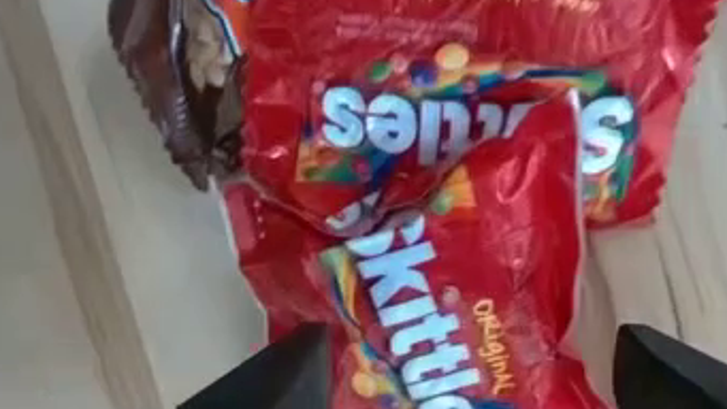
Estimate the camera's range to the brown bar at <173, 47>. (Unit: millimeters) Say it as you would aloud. One hundred thirty-three millimetres.
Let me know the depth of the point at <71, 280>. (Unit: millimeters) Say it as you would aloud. One hundred sixty-one millimetres.
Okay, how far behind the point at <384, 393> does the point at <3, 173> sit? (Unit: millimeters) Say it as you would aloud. Thirty-five millimetres.
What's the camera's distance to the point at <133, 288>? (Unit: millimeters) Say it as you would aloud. One hundred fifty-eight millimetres.
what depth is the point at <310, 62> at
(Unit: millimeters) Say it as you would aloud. One hundred twenty-seven millimetres.
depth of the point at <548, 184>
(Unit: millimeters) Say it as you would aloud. One hundred twenty millimetres.
